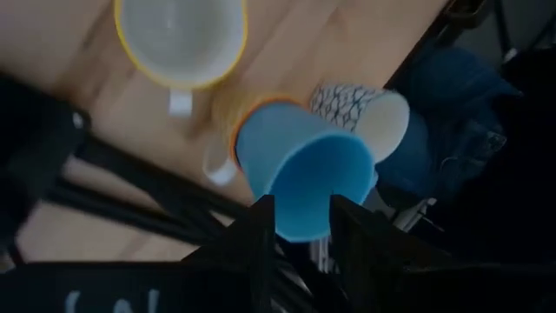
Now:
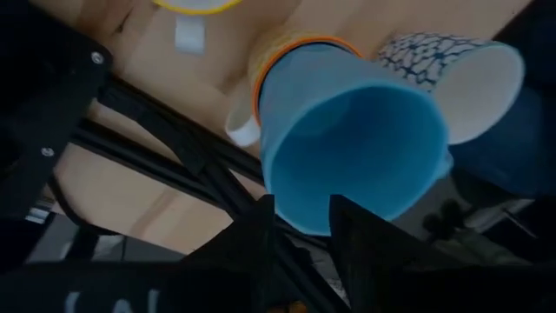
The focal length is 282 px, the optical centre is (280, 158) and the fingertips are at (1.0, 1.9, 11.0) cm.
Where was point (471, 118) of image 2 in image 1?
[382, 144]
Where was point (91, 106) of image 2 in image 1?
[66, 165]
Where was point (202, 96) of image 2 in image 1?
[174, 145]
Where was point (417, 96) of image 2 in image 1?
[353, 139]
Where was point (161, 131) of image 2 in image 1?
[140, 181]
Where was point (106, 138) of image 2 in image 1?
[80, 193]
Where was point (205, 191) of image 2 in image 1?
[179, 232]
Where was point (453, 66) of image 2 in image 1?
[366, 109]
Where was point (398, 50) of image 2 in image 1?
[326, 98]
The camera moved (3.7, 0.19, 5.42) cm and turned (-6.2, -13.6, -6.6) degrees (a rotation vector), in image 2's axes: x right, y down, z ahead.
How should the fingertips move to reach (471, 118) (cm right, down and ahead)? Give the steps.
Same point in image 1: (382, 144)
Lens distortion: small
Without the rotation = (382, 144) rotated by (6.2, 13.6, 6.6) degrees = (471, 127)
Parallax in y = 127 − 118 = 9 px, too small to triangulate
Estimated depth ≈ 24.9 cm
Right of the camera ≈ 17.1 cm
Down from the camera ≈ -3.6 cm
Offset = (right, down, depth) − fingertips = (17.1, -3.6, 24.9) − (1.0, 1.9, 11.0) = (16.1, -5.5, 13.9) cm
Would closing now pinch that exact spot? no
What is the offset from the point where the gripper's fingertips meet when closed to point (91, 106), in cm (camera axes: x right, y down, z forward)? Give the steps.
Same point in image 1: (66, 165)
Lens distortion: small
Without the rotation = (66, 165) rotated by (6.2, 13.6, 6.6) degrees = (158, 117)
Parallax in x = 158 − 91 = 67 px
Pixels from centre = 158 − 280 = -122 px
Depth = (focal length × move right − pixels from centre × move ahead) ÷ parallax = (282 × 3.7 − (-122) × 5.42) ÷ 67 = (1043.4 − (-661.24)) ÷ 67 = 1704.64 ÷ 67 = 25.4 cm
Right of the camera ≈ -17.2 cm
Down from the camera ≈ -4.8 cm
Offset = (right, down, depth) − fingertips = (-17.2, -4.8, 25.4) − (1.0, 1.9, 11.0) = (-18.2, -6.7, 14.4) cm
Would closing now pinch that exact spot? no
